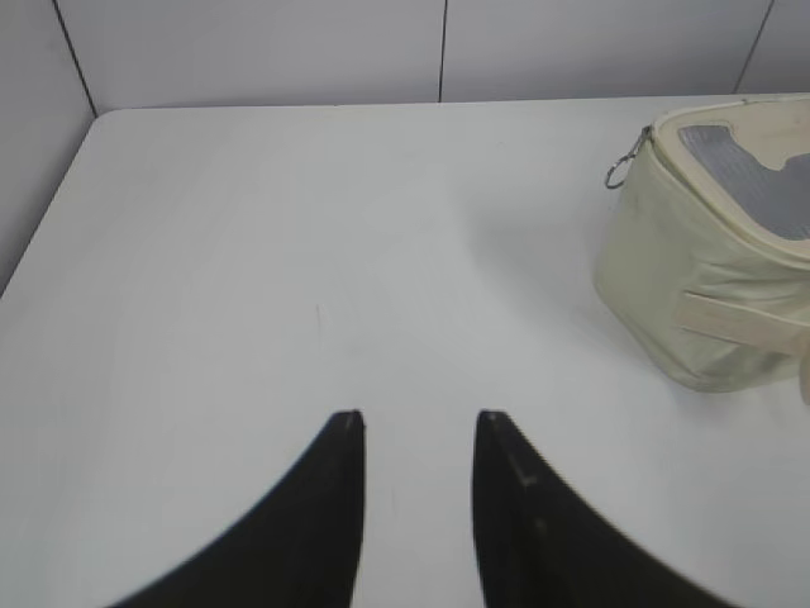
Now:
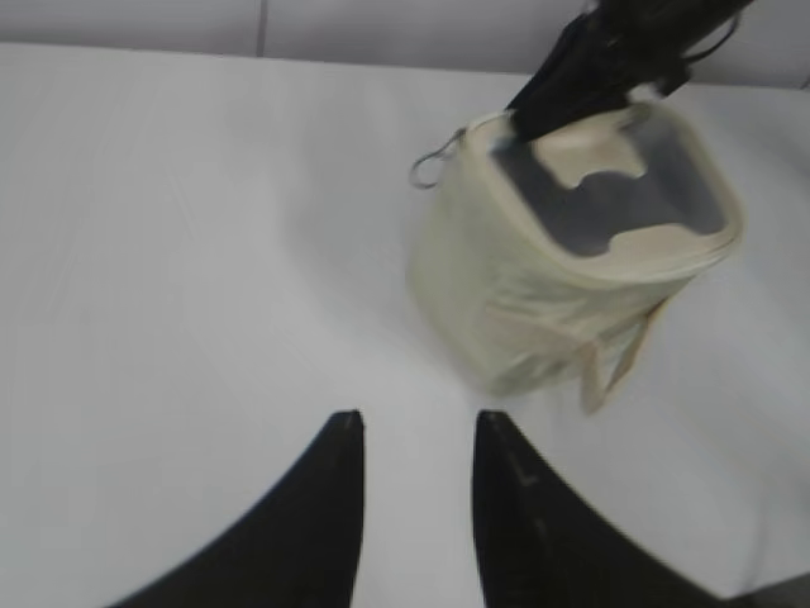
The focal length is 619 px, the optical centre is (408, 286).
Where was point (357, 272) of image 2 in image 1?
[545, 278]
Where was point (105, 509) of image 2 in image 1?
hidden
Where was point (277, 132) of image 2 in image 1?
[462, 161]
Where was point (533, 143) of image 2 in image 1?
[728, 131]
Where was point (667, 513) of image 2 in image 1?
out of view
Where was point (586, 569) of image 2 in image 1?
on the gripper
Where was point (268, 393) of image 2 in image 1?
[471, 382]
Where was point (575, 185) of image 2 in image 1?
[779, 167]
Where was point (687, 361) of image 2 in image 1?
out of view
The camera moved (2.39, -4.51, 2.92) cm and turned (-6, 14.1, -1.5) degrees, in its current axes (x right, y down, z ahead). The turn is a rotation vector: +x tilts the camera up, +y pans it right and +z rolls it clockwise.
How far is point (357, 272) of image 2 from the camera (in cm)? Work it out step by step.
In image 1: (545, 278)
Lens distortion: small
Corrected for the turn = (545, 278) rotated by (6, -14.1, 1.5) degrees = (392, 215)
Disparity in y = 215 - 272 = -57 px
Pixels from centre = 215 - 286 = -71 px
Depth = (focal length · move down - pixels from centre · move ahead) / disparity = (619 · (-4.51) - (-71) · 2.92) / (-57) = (-2791.69 - (-207.32)) / (-57) = -2584.37 / (-57) = 45.3 cm
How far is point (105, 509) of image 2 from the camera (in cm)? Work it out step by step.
In image 1: hidden, so can't triangulate
Depth ≈ 31.6 cm
